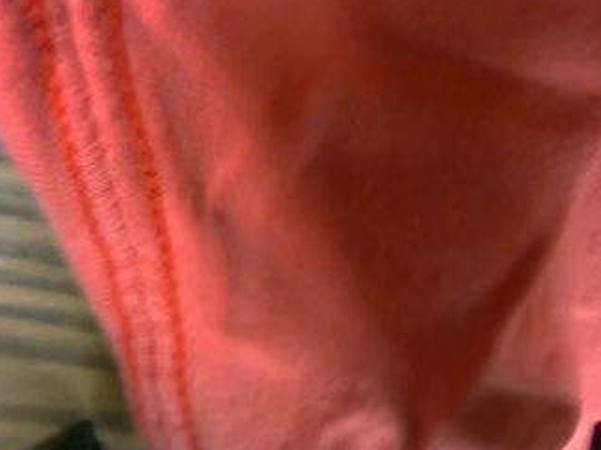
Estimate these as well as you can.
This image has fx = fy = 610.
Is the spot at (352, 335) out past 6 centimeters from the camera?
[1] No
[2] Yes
2

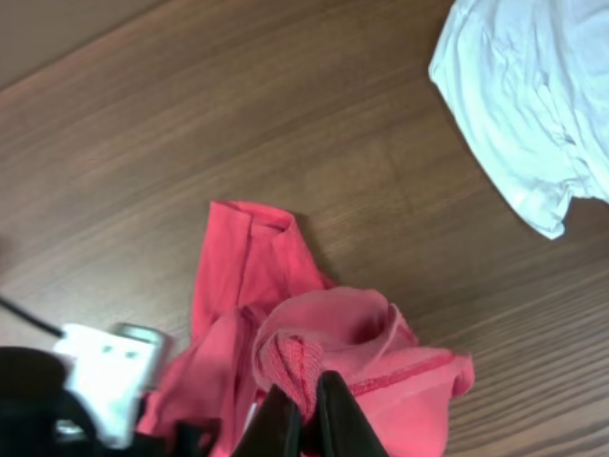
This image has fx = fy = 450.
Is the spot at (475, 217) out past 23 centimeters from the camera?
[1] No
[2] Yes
2

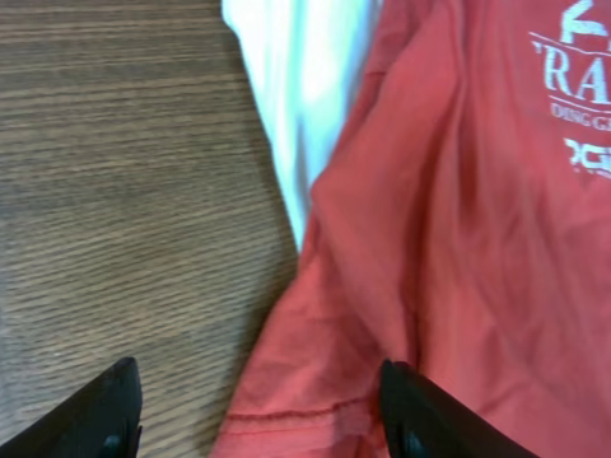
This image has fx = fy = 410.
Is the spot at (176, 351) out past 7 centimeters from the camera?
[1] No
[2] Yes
2

